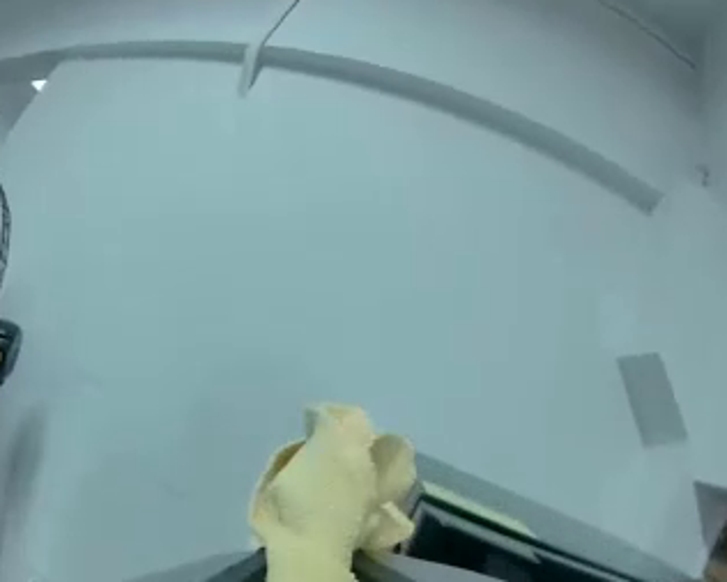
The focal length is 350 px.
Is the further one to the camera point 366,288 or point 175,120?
point 175,120

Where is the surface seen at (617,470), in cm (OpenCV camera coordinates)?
(66.2, 40.4, 71.6)

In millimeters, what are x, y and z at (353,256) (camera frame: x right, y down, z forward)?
(-24, -84, 861)

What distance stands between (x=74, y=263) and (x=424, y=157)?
1035mm

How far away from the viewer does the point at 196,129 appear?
994mm

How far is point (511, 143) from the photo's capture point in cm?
100.6

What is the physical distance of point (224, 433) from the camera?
27.57 inches

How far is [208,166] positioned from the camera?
0.945m

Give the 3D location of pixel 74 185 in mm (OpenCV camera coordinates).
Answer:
(-914, -406, 934)

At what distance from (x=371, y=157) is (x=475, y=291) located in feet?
1.463

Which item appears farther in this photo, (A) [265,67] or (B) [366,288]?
(A) [265,67]

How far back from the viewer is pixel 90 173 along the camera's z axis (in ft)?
3.108

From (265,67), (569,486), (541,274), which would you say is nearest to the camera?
(569,486)

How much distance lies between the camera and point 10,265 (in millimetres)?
833

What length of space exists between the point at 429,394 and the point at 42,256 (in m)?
1.206

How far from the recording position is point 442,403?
752 mm

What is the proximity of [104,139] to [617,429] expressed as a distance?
1751 mm

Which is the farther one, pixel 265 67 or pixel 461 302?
pixel 265 67

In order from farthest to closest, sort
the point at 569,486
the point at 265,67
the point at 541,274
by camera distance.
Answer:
1. the point at 265,67
2. the point at 541,274
3. the point at 569,486

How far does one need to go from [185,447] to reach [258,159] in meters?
0.787

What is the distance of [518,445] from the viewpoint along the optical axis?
0.728 meters

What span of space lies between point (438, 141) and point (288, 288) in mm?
589

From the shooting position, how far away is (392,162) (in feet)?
3.150
